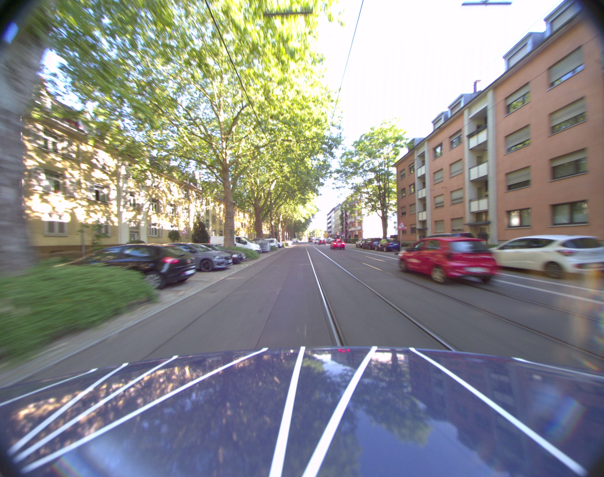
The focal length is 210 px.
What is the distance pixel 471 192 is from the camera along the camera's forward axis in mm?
19494

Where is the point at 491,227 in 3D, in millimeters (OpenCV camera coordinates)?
(15359, -1060, 17282)

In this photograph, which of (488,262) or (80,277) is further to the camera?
(488,262)

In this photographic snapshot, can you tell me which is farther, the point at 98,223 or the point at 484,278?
the point at 98,223

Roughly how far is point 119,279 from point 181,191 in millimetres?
29728

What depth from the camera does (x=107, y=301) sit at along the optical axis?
4.32 m

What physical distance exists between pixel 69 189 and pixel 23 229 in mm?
17313

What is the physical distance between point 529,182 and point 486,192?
186 inches

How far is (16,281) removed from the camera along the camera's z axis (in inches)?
156

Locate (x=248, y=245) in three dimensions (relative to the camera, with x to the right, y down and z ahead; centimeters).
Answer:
(-498, 43, 1937)

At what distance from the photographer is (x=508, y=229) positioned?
1632 cm

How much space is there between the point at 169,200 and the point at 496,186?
3505 centimetres

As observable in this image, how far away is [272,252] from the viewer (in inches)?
1053

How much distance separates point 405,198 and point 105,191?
3600 centimetres

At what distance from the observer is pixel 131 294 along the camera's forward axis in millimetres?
5018

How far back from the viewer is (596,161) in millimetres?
11242

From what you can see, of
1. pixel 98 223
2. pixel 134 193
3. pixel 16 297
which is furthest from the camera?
pixel 134 193

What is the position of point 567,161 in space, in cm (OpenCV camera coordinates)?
(1574, -474, 1265)

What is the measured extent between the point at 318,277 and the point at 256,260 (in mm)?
8635

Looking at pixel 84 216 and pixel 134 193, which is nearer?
pixel 84 216

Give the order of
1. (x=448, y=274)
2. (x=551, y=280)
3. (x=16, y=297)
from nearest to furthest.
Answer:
(x=16, y=297) < (x=448, y=274) < (x=551, y=280)

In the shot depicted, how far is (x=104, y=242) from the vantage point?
18813 millimetres

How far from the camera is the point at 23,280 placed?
12.6 feet
